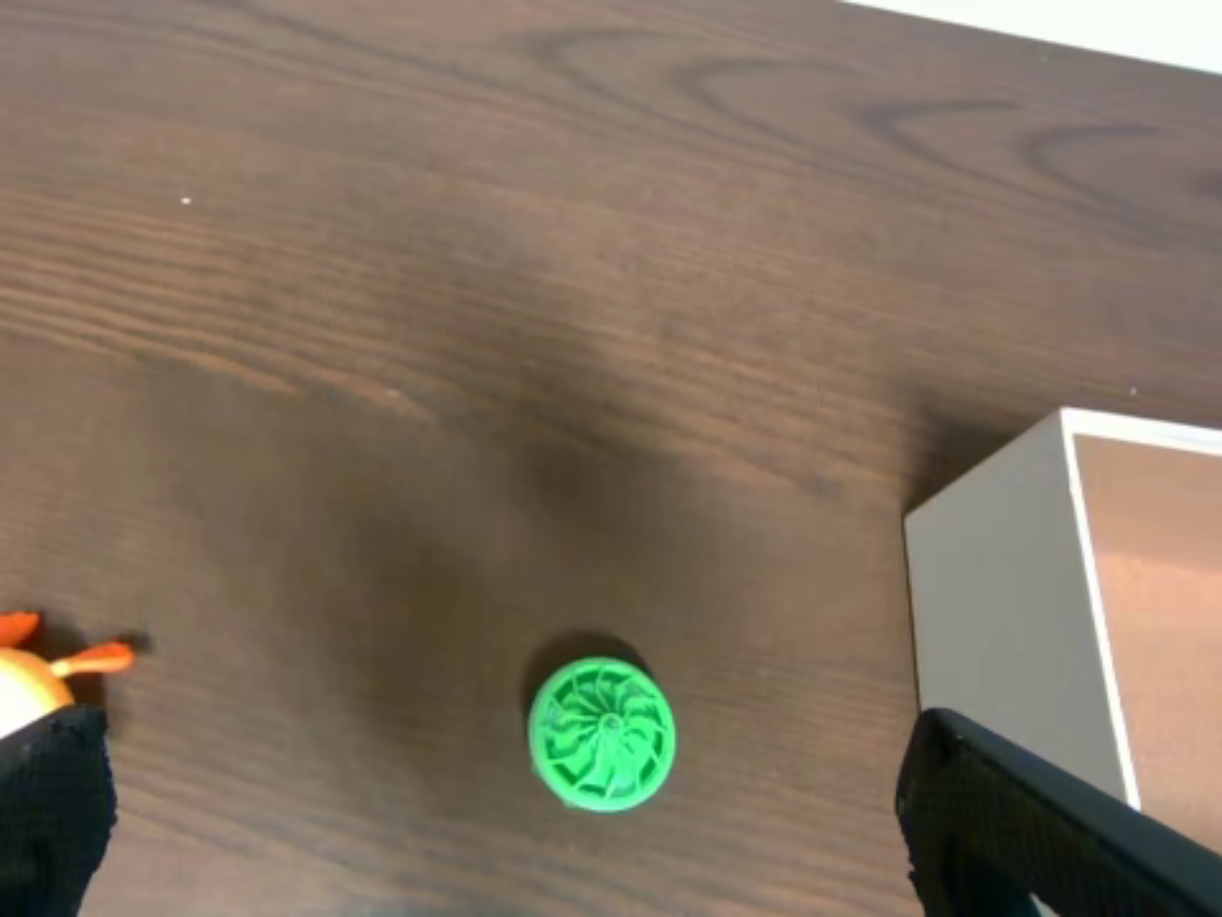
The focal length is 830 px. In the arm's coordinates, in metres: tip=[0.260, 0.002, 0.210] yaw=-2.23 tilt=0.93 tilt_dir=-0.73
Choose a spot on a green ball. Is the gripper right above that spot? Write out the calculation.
Green ball: pixel (599, 717)
Where the gripper would land: (428, 835)
Error right in the image ≈ 0.057 m
Error up in the image ≈ 0.038 m
Image right, in the arm's axes = (cos(yaw), sin(yaw)) = (cos(-2.23), sin(-2.23)) = (-0.612, -0.790)
Image up, in the arm's axes = (-sin(yaw), cos(yaw)) = (0.790, -0.612)
Move = error right × image right + error up × image up = 0.057 × (-0.612, -0.790) + 0.038 × (0.790, -0.612) = (-0.005, -0.068) m
New position = tip + move = (0.260, 0.002) + (-0.005, -0.068) = (0.255, -0.066) m
Distance to move = √((-0.005)² + (-0.068)²) = 0.068 m
Lined up (within 0.02 m)? 0.068 ≥ 0.02, so no
